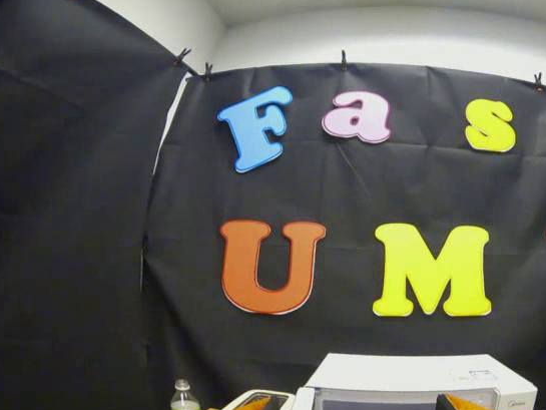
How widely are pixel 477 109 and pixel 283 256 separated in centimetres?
81.1

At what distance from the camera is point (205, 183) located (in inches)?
40.15

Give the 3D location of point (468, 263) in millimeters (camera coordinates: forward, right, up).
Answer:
(701, 501, -160)

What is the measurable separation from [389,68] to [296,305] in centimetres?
95.0

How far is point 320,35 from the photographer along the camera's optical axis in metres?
1.33

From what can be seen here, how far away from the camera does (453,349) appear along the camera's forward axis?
63.4 centimetres

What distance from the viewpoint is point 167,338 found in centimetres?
90.7

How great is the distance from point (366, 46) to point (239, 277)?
112.4 cm

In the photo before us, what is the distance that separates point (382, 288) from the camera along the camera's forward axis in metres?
0.75

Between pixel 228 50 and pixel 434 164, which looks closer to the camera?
pixel 434 164

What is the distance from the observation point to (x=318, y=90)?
3.412 ft

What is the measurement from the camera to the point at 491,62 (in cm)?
98.2

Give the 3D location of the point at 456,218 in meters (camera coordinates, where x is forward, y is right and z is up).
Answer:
(0.759, 0.487, -0.027)

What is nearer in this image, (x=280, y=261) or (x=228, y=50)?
(x=280, y=261)

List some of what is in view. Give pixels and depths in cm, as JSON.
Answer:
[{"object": "bottle", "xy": [186, 406], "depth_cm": 48.1}]

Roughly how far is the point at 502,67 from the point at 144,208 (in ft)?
4.77

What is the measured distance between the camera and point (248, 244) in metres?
0.91
